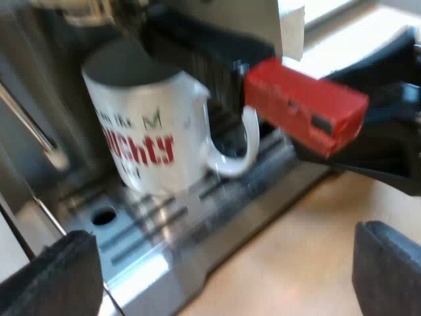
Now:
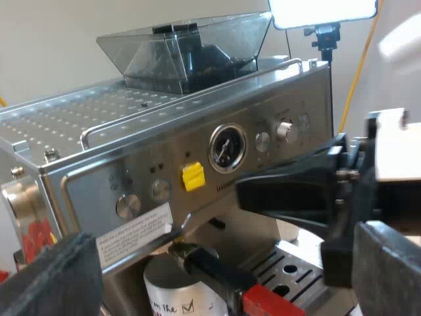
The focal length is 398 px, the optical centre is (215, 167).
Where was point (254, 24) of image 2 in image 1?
out of view
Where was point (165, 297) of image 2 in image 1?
[115, 103]
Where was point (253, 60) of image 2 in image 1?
out of view
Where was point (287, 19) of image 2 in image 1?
out of view
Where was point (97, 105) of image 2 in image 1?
out of view
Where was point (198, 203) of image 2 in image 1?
out of view
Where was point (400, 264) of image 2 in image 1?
on the gripper
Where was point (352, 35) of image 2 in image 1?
out of view
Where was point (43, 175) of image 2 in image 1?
out of view
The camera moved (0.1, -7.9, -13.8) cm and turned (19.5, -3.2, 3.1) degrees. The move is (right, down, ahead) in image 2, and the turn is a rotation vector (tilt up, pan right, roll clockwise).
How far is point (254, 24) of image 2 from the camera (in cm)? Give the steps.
Match in image 1: out of view, so can't triangulate
Estimated depth ≈ 41.4 cm
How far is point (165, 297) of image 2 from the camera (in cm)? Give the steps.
Match in image 1: (115, 103)
Lens distortion: small
Corrected for the turn = (115, 103) rotated by (-19.5, 3.2, -3.1) degrees = (138, 245)
Parallax in y = 245 - 297 = -52 px
Pixels from centre = 245 - 167 = 78 px
Depth = (focal length * move down - pixels from centre * move ahead) / parallax = (398 * (-7.9) - 78 * (-13.8)) / (-52) = (-3144.2 - (-1076.4)) / (-52) = -2067.8 / (-52) = 39.8 cm
